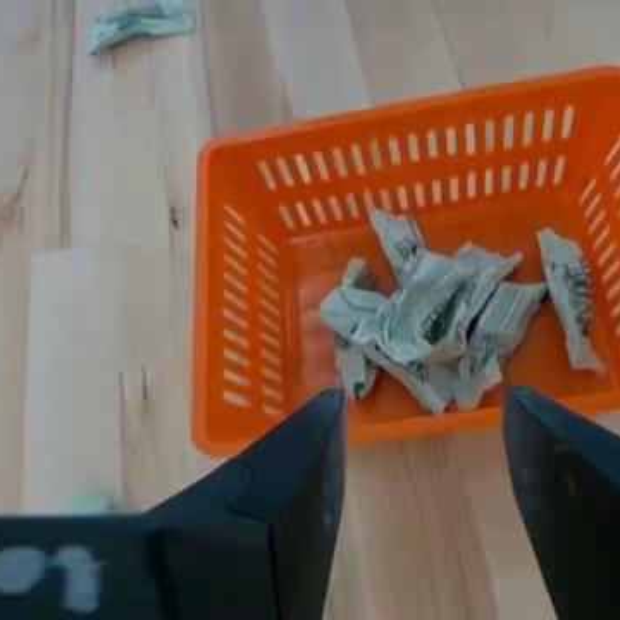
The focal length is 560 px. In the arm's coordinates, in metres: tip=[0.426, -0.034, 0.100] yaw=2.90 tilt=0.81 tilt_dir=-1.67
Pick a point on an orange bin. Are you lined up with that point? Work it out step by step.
Orange bin: pixel (507, 161)
Spot straight below the gripper: (451, 489)
Offset right in the picture ~ 0.029 m
Offset up in the picture ~ 0.116 m
Picture right, in the arm's axes = (cos(yaw), sin(yaw)) = (cos(2.90), sin(2.90)) = (-0.971, 0.239)
Picture up, in the arm's axes = (-sin(yaw), cos(yaw)) = (-0.239, -0.971)
Move = offset right * picture right + offset up * picture up = 0.029 * (-0.971, 0.239) + 0.116 * (-0.239, -0.971) = (-0.056, -0.106) m
New position = tip + move = (0.426, -0.034) + (-0.056, -0.106) = (0.370, -0.140) m
Distance to move = sqrt((-0.056)**2 + (-0.106)**2) = 0.120 m
Lined up (within 0.02 m)? 0.120 >= 0.02, so no
